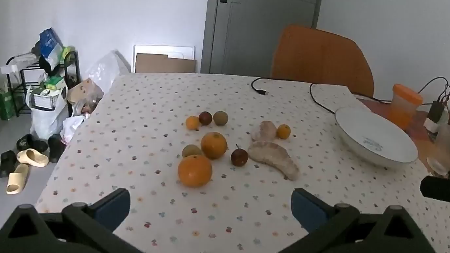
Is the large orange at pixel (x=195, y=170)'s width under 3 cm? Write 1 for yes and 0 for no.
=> 0
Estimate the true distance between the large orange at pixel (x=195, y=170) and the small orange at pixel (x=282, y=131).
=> 20.2 cm.
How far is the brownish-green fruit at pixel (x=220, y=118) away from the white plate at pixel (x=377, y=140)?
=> 36.2 cm.
